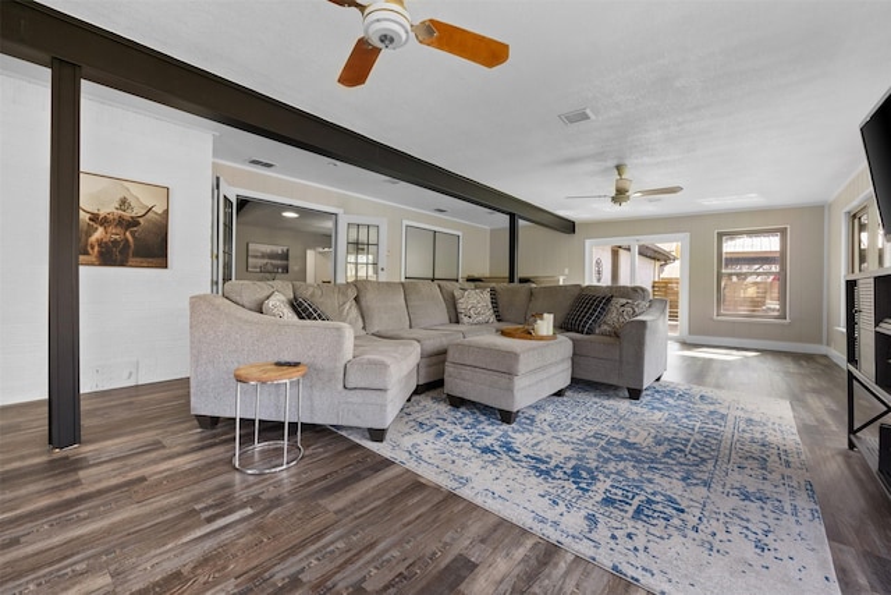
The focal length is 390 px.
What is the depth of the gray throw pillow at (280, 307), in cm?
269.5
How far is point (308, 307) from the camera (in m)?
2.975
